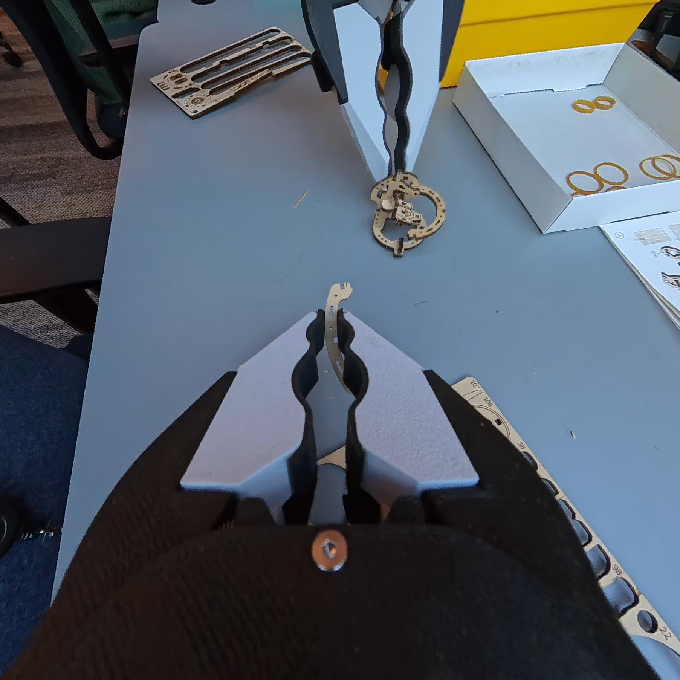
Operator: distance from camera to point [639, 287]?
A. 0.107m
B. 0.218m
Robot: B. 0.218m
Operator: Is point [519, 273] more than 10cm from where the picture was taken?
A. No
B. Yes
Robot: B. Yes
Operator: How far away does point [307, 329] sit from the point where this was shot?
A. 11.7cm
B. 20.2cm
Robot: A. 11.7cm
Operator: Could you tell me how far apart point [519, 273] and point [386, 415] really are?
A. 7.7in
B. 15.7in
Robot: A. 7.7in
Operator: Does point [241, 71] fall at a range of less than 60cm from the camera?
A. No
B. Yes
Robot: B. Yes
